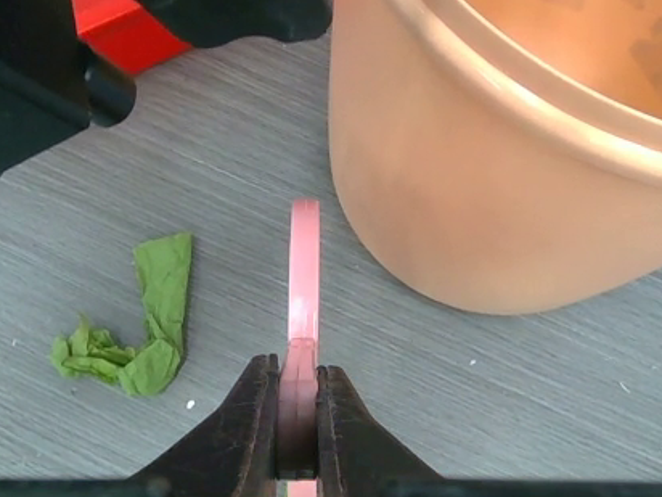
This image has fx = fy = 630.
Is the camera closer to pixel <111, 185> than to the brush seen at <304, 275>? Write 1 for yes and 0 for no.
0

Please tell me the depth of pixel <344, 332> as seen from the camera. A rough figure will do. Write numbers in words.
Thirty-nine centimetres

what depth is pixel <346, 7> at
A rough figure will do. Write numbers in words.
Twenty-four centimetres

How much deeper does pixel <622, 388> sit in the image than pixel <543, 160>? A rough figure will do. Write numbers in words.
Twenty centimetres

